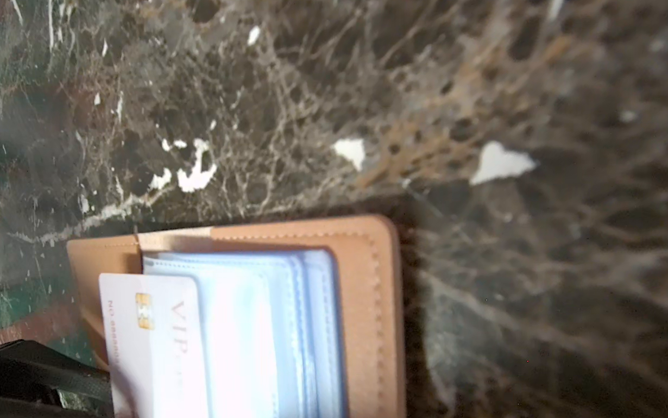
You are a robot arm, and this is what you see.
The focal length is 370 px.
Question: What's the camera depth reading for the spot at (231,80)? Measure in centimetres.
Answer: 10.3 centimetres

Question: How far off is the spot at (243,180) from whoever took this picture? Measure in centimetres.
Answer: 10.2 centimetres

Question: What's the camera depth reading for the spot at (520,399)? Measure in centimetres.
Answer: 6.5 centimetres

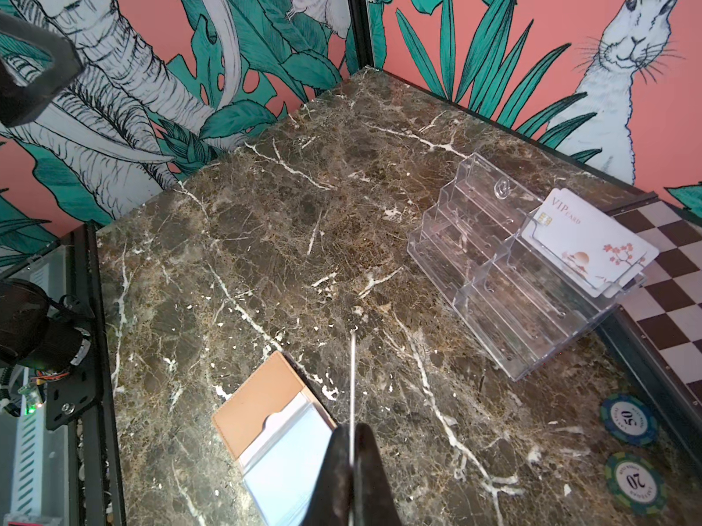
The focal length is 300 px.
Question: What's the camera depth reading for the spot at (487,505)? Measure in centimetres.
Answer: 25.5 centimetres

Question: How far off is the spot at (460,452) from whoever took this picture? Measure in centimetres.
Answer: 28.0 centimetres

Question: What's the camera depth reading for the spot at (429,466)? Measure in centimetres.
Answer: 27.9 centimetres

